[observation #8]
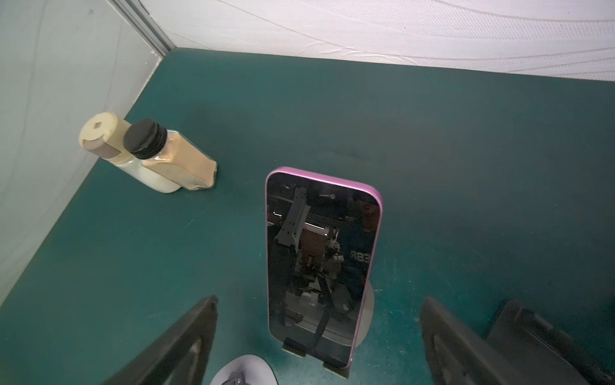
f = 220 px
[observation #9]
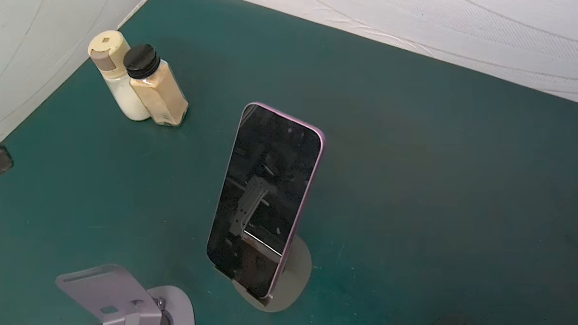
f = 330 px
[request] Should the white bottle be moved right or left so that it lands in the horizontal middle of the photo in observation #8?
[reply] right
